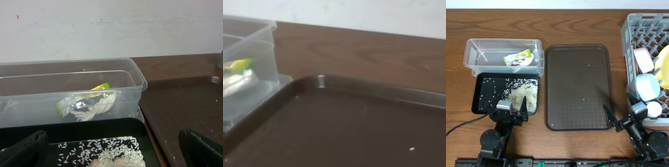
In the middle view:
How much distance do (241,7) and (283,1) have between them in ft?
0.446

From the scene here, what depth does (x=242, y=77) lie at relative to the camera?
0.440m

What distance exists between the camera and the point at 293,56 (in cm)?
61.9

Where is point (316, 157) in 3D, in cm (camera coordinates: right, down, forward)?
(-1.8, 8.0, 37.0)

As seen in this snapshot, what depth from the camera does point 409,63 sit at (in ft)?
1.778

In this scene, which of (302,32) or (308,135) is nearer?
(308,135)

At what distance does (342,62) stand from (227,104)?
0.213m

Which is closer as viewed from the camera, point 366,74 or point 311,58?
point 366,74

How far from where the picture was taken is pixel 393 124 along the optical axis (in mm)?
402

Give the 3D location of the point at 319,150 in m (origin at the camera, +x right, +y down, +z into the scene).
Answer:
(-0.015, 0.075, 0.378)

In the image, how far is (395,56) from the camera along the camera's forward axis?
1.876 feet

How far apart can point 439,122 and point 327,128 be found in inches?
5.25

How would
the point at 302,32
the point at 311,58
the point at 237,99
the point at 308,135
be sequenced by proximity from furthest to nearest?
1. the point at 302,32
2. the point at 311,58
3. the point at 237,99
4. the point at 308,135

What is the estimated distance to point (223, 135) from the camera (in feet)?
1.327

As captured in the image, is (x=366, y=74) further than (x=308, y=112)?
Yes

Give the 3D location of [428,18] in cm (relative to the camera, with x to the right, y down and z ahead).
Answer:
(17.2, -11.9, 60.8)

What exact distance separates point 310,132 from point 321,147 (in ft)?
0.107

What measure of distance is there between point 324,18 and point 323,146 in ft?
1.329

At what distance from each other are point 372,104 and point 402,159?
0.363 ft

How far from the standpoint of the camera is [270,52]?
476 mm

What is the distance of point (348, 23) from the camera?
0.705m

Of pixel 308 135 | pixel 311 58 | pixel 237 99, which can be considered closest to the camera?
pixel 308 135

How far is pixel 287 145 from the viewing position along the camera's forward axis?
0.393 m
